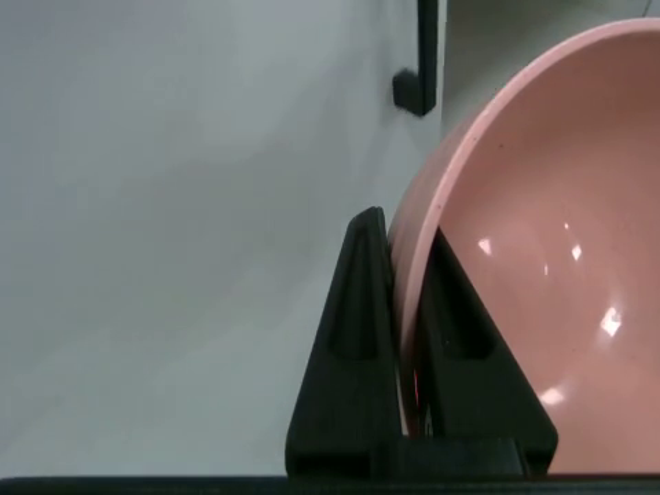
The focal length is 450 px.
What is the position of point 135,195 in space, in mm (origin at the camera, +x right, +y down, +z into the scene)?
(-63, -16, 148)

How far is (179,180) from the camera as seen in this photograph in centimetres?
15.7

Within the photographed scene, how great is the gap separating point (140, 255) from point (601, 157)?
0.16m

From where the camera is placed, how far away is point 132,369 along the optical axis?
0.20 metres

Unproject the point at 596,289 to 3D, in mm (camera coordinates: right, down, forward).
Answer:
(93, 15, 149)

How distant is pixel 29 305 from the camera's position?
0.14 metres

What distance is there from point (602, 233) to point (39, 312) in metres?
0.19

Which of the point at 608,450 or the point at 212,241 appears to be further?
the point at 212,241

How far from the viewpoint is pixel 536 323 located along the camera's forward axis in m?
0.15

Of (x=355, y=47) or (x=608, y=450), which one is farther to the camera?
(x=355, y=47)

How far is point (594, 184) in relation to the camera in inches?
5.44

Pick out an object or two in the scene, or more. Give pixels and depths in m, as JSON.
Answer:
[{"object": "pink bowl", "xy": [611, 261], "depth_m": 0.147}]

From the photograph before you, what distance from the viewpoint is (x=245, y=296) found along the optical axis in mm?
223

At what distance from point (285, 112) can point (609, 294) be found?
5.33 inches

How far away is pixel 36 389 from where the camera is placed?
0.541ft

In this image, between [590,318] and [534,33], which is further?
[534,33]

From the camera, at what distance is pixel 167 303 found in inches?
7.36
